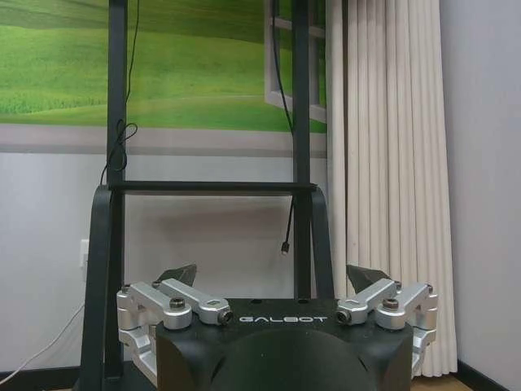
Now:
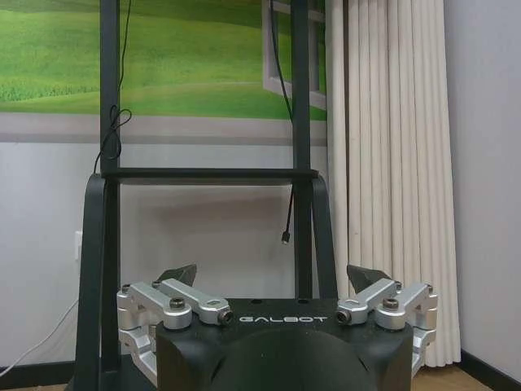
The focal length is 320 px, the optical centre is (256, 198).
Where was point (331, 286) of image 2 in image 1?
[329, 296]
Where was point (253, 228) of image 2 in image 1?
[254, 237]
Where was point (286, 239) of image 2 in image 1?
[286, 250]
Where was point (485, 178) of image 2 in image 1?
[481, 191]
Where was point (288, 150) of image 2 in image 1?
[289, 161]
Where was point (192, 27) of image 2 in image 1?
[196, 42]
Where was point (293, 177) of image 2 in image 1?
[293, 190]
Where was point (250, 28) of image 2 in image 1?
[252, 44]
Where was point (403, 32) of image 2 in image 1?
[401, 49]
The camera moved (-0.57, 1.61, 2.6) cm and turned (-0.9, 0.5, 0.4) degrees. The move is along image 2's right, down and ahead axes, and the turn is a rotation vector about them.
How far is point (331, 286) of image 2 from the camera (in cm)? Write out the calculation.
Same point in image 1: (329, 296)
Lens distortion: small
Without the rotation = (329, 296) rotated by (0.9, -0.5, -0.4) degrees = (326, 290)
Disparity in x = 326 - 331 = -5 px, too small to triangulate
Depth by eye ~ 74.3 cm
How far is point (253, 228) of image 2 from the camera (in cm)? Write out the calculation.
Same point in image 1: (254, 237)
Lens distortion: small
Without the rotation = (254, 237) rotated by (0.9, -0.5, -0.4) degrees = (251, 232)
Disparity in y = 232 - 228 = 4 px, too small to triangulate
Depth by eye ~ 99.8 cm
